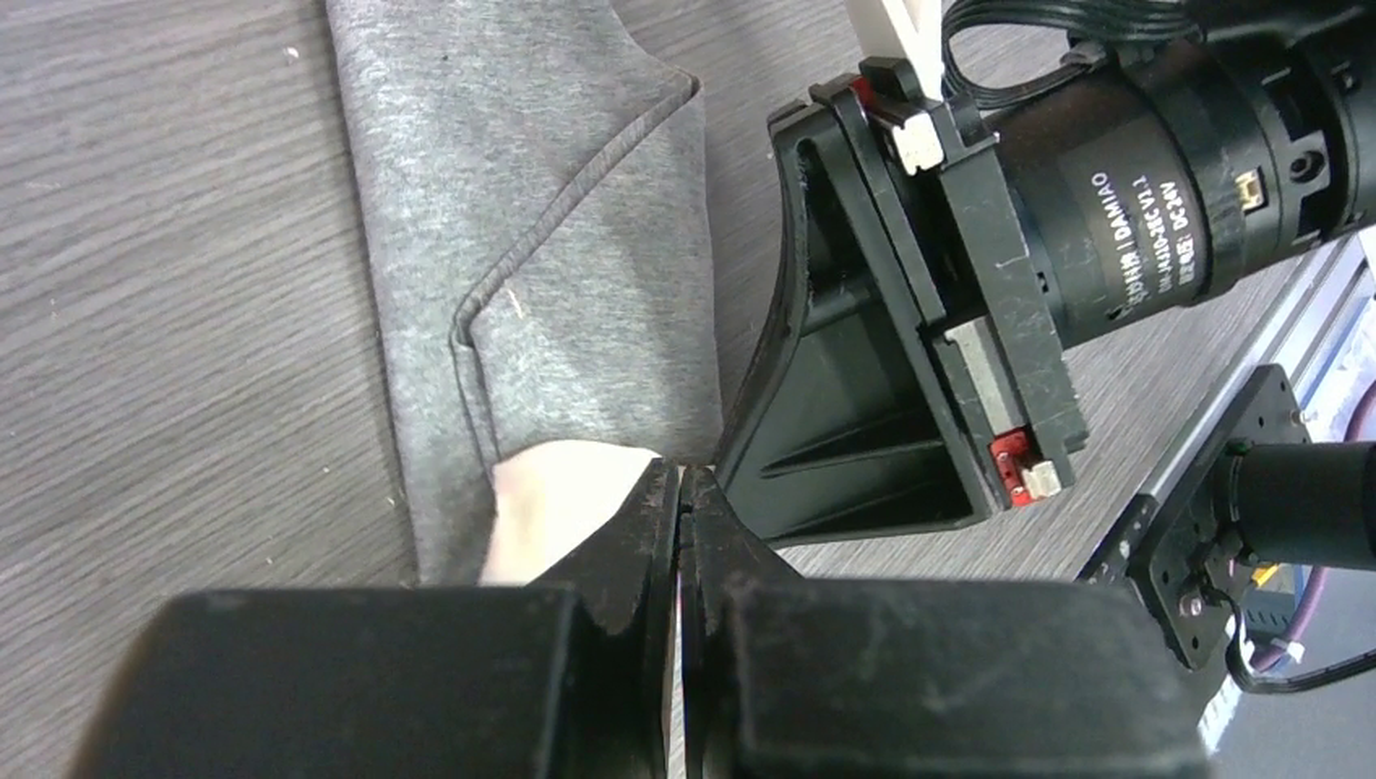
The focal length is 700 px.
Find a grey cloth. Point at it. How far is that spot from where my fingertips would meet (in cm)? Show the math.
Where the fingertips would meet: at (675, 478), depth ≈ 14.9 cm
Grey cloth: at (528, 125), depth ≈ 19.3 cm
Forward = object depth - fingertip depth = 19.3 - 14.9 = 4.4 cm
Right of the fingertips ≈ -4.1 cm
Down from the fingertips ≈ -9.2 cm
Straight-line distance = sqrt(forward^2 + right^2 + down^2) = sqrt(4.4^2 + (-4.1)^2 + (-9.2)^2) = 11.0 cm
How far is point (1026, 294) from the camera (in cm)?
13.1
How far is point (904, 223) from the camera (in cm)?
13.4
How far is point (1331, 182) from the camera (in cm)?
13.0
